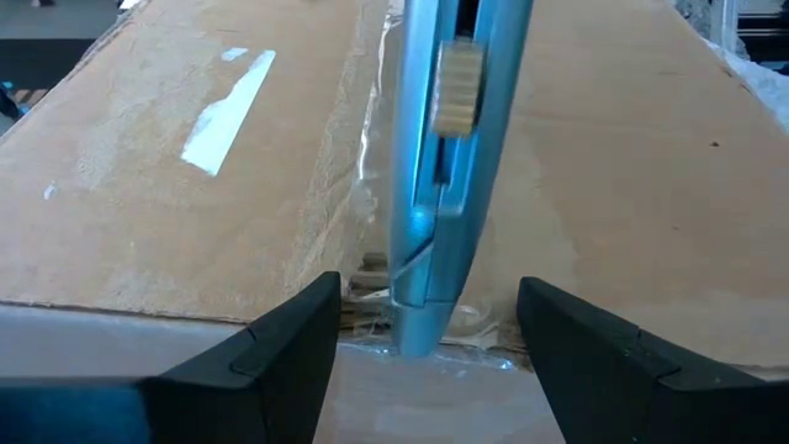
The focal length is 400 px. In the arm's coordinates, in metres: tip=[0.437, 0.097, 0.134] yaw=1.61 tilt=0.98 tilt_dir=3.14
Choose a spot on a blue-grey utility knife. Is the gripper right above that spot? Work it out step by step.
Blue-grey utility knife: pixel (432, 185)
Where the gripper would land: (434, 295)
Error right in the picture ≈ -0.006 m
Error up in the picture ≈ 0.001 m
Picture right, in the arm's axes = (cos(yaw), sin(yaw)) = (cos(1.61), sin(1.61)) = (-0.039, 0.999)
Picture up, in the arm's axes = (-sin(yaw), cos(yaw)) = (-0.999, -0.039)
Move = error right × picture right + error up × picture up = -0.006 × (-0.039, 0.999) + 0.001 × (-0.999, -0.039) = (-0.001, -0.006) m
Target = tip + move = (0.437, 0.097) + (-0.001, -0.006) = (0.436, 0.091) m
Distance to move = √((-0.001)² + (-0.006)²) = 0.006 m
Lined up (within 0.02 m)? 0.006 < 0.02, so yes
